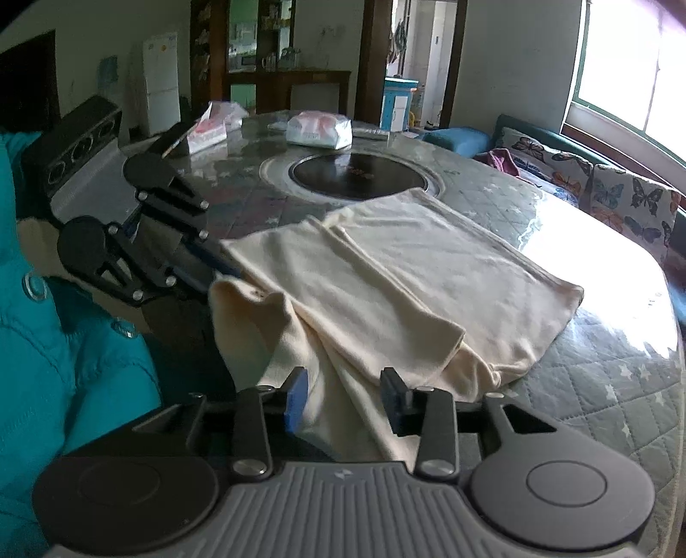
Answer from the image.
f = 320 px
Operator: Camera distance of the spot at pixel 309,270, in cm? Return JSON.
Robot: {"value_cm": 28}
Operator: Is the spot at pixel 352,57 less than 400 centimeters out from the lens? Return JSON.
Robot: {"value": true}
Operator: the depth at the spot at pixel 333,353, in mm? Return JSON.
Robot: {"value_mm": 211}
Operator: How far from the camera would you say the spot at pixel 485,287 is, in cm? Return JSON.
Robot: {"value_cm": 30}
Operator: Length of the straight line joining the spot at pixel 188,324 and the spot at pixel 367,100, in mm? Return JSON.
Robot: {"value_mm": 2668}
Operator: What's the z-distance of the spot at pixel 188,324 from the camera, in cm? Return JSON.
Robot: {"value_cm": 25}
